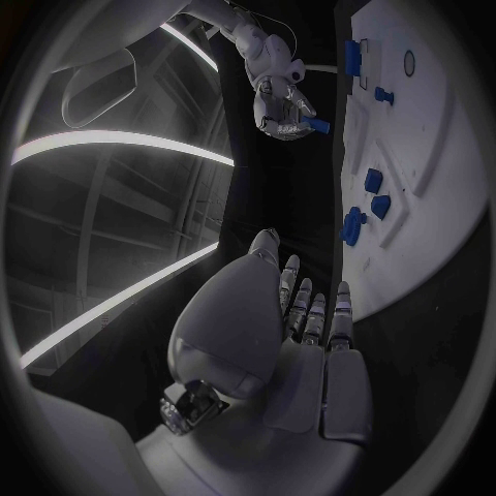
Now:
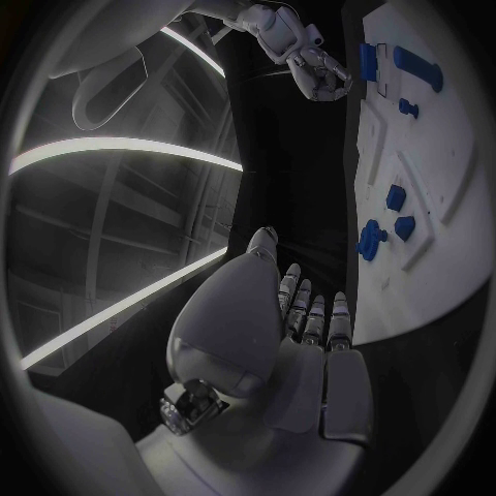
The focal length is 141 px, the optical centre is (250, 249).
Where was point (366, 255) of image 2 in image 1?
[349, 240]
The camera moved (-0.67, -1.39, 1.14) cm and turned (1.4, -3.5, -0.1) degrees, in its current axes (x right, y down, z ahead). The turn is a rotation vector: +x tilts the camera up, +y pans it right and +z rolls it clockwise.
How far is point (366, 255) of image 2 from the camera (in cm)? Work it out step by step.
Match in image 1: (349, 240)
Lens distortion: too large to triangulate
Depth ≈ 16.5 cm
